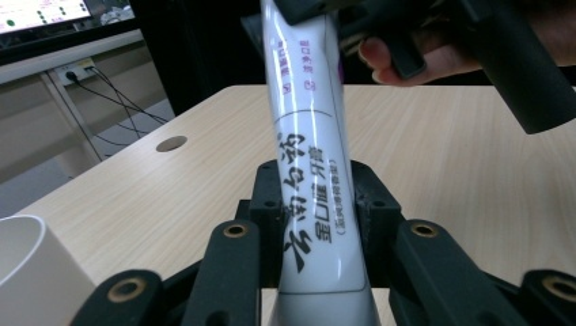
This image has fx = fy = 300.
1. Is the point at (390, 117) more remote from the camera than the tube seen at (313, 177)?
yes
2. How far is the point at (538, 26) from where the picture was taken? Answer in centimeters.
Estimated at 16.7 centimeters.
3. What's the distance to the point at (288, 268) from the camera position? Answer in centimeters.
It's about 7.6 centimeters away.
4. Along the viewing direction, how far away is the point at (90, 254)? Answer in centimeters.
28.2 centimeters.
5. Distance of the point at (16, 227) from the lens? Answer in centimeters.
It's about 17.8 centimeters away.
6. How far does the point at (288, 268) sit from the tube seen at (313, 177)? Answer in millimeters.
approx 25 millimeters
